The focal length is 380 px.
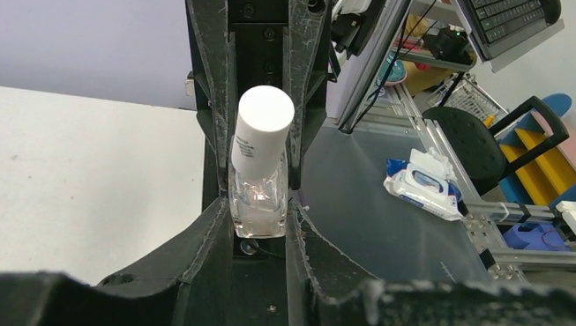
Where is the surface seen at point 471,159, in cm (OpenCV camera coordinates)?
(51.4, -0.9, 109.1)

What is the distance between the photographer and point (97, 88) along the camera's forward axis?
804 mm

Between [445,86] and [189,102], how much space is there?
1409mm

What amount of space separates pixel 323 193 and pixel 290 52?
2.011 feet

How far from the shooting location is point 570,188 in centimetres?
184.4

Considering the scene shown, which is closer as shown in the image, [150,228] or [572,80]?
[150,228]

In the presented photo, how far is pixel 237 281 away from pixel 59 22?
579mm

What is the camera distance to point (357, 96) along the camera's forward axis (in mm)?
854

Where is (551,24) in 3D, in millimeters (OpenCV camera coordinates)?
(545, -287, 806)

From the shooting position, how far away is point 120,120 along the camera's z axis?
0.742 m

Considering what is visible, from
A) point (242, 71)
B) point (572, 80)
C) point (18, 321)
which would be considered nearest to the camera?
point (18, 321)

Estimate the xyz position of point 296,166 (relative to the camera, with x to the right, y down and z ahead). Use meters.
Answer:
(0.003, 0.001, 0.154)

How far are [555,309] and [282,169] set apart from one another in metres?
0.102

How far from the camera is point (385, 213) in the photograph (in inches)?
30.34

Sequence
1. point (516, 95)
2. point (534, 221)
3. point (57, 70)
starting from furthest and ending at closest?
point (516, 95) → point (534, 221) → point (57, 70)

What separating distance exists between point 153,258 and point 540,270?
902 millimetres

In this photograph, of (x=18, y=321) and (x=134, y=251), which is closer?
(x=18, y=321)

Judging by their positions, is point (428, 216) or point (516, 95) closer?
point (428, 216)

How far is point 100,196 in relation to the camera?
2.015 ft

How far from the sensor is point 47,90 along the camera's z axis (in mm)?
788

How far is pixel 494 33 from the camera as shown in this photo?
24.76 inches

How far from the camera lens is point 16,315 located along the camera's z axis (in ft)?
0.102

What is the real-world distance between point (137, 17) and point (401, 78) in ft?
2.548
